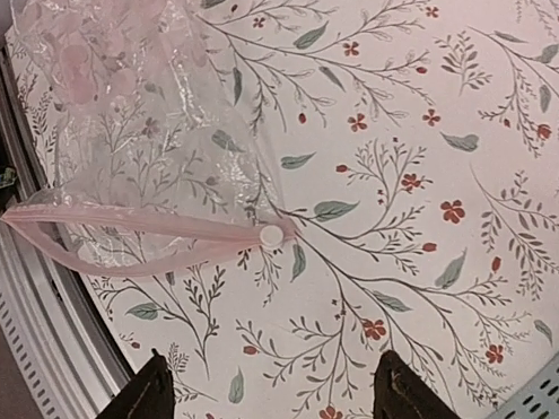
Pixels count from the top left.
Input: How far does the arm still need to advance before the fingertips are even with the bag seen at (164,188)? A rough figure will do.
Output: Roughly 22 cm
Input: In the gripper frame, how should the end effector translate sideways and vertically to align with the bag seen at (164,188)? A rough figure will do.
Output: Left by 9 cm; down by 6 cm
